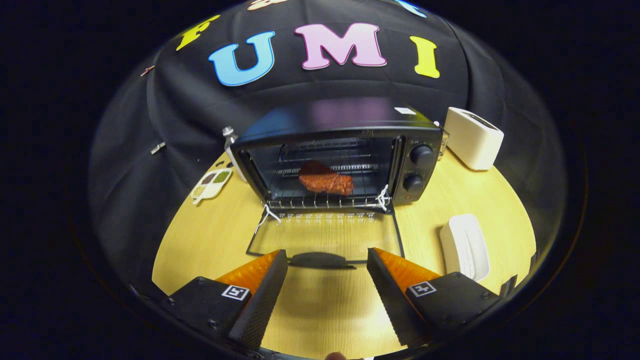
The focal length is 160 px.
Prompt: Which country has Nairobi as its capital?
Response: Nairobi is the capital of Kenya.

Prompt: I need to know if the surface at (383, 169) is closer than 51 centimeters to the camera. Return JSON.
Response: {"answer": true}

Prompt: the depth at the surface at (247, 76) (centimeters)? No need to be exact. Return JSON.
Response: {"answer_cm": 48}

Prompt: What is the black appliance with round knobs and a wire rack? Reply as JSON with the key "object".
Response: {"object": "toaster oven"}

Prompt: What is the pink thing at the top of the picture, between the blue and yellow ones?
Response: A letter M

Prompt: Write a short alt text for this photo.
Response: A gripper with orange-sided fingers faces an open toaster oven on a wooden table, with colourful letters on a dark cloth behind it.

